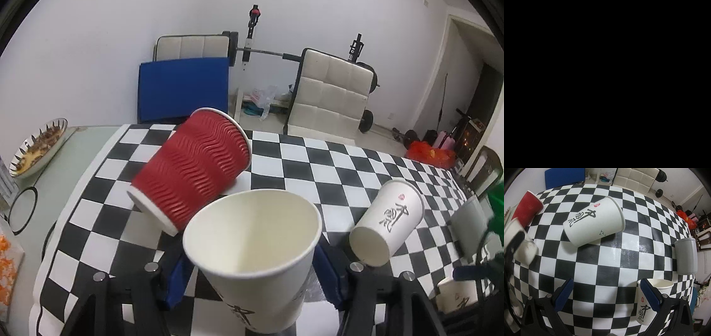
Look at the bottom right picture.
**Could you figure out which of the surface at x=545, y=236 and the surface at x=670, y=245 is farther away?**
The surface at x=670, y=245 sits farther back.

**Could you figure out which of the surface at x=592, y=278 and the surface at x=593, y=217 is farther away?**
The surface at x=592, y=278 sits farther back.

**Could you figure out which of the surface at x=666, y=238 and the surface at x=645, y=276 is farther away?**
The surface at x=666, y=238 sits farther back.

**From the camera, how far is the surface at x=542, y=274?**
It's about 126 mm away.

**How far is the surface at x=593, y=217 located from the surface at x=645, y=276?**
Around 156 mm, point to point.

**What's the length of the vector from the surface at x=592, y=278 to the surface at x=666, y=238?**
About 233 mm apart.

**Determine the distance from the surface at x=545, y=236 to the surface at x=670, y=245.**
Roughly 343 mm in a straight line.

